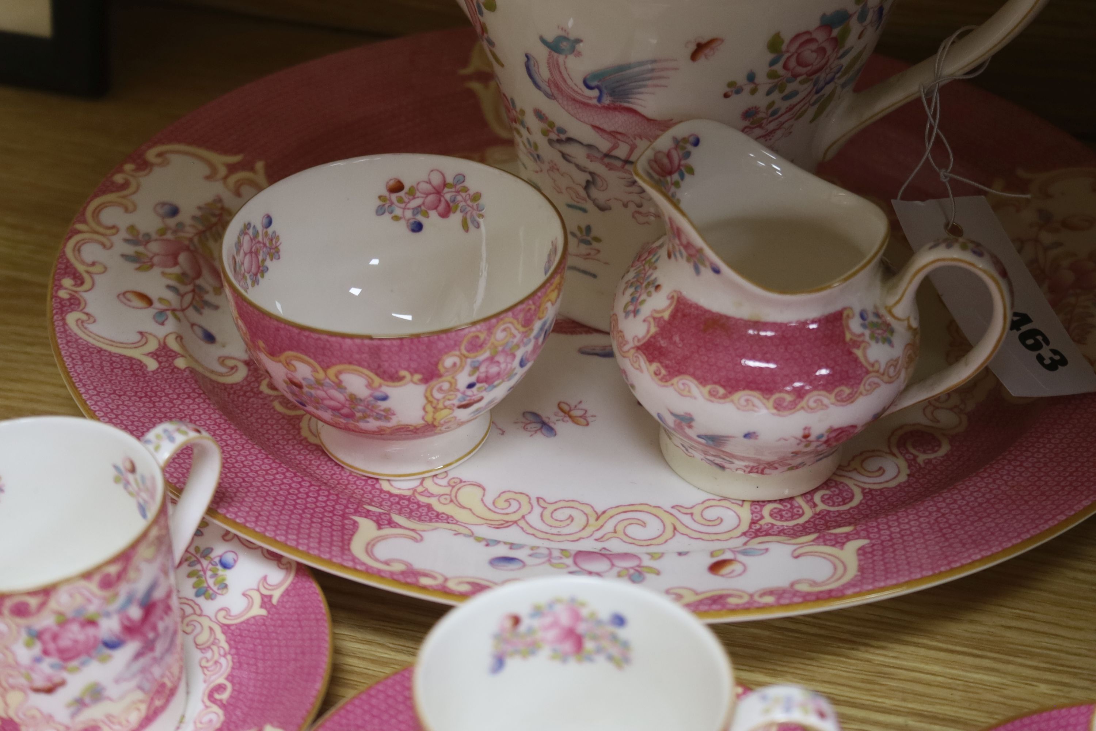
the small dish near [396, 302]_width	0.091 m
